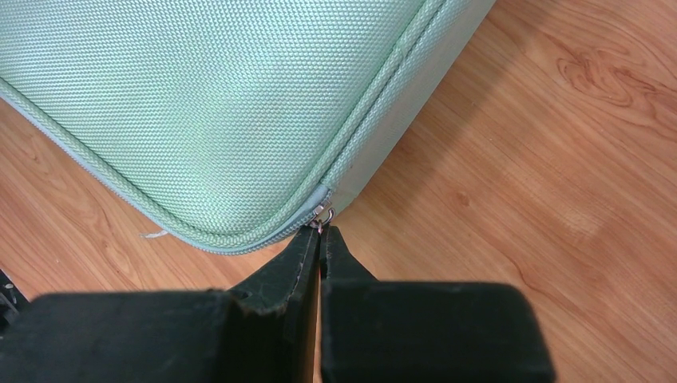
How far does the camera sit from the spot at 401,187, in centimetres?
About 21.0 centimetres.

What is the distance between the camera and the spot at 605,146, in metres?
0.193 metres, roughly.

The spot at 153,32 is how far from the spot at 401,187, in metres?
Around 0.149 metres.

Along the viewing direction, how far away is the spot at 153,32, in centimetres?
That's 13.2 centimetres.

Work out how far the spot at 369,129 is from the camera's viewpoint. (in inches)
The spot at 369,129 sits about 5.0 inches away.

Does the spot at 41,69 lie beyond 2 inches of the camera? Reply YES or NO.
YES.

